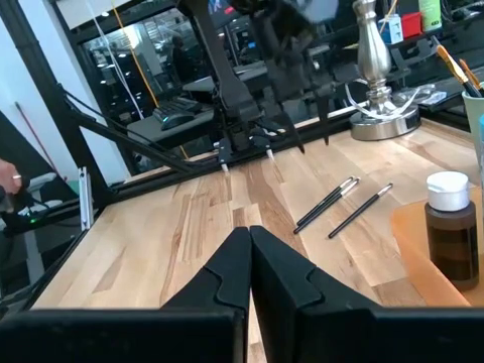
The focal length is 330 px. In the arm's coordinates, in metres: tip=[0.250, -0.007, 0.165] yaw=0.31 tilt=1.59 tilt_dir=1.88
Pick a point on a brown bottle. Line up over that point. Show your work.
Brown bottle: pixel (451, 231)
Spot straight below the gripper: below the image
Offset right in the image ≈ 0.134 m
Offset up in the image ≈ 0.126 m
Image right, in the arm's axes = (cos(yaw), sin(yaw)) = (cos(0.31), sin(0.31)) = (0.952, 0.305)
Image up, in the arm's axes = (-sin(yaw), cos(yaw)) = (-0.305, 0.952)
Move = offset right × image right + offset up × image up = 0.134 × (0.952, 0.305) + 0.126 × (-0.305, 0.952) = (0.089, 0.161) m
New position = tip + move = (0.250, -0.007) + (0.089, 0.161) = (0.339, 0.154) m
Length of the move = √(0.089² + 0.161²) = 0.184 m
Lined up before the move (within 0.02 m)? 0.184 ≥ 0.02, so no
